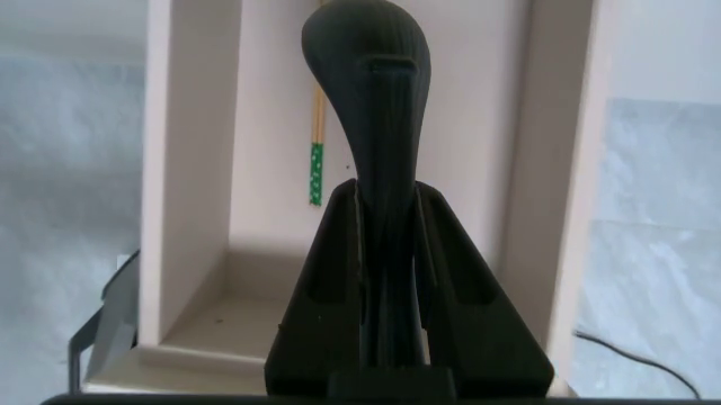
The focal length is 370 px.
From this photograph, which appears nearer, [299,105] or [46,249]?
[299,105]

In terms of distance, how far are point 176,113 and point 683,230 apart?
3.201 feet

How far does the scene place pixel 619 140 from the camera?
0.767m

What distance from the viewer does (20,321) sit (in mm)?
939

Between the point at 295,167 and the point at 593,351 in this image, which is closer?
the point at 295,167

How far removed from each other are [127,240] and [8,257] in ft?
1.054

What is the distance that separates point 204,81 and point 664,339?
40.82 inches

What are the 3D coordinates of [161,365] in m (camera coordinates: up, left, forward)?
(-0.139, 0.169, 0.310)

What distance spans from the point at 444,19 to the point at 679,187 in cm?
69.6

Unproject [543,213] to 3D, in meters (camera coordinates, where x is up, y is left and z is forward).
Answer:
(-0.011, -0.171, 0.343)

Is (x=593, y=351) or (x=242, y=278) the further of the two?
(x=593, y=351)

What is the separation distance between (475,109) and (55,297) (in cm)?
109.7

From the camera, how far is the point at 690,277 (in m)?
0.790

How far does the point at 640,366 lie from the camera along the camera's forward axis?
829mm

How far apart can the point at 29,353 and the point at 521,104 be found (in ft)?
4.194

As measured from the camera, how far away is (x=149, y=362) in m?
0.308

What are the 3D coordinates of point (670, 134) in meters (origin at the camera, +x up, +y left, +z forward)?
(0.140, -0.642, 0.756)

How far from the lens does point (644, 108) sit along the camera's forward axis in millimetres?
758

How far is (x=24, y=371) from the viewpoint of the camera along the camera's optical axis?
0.958 m

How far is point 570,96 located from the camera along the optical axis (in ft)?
1.035

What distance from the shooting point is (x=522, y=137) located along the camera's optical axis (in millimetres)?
412
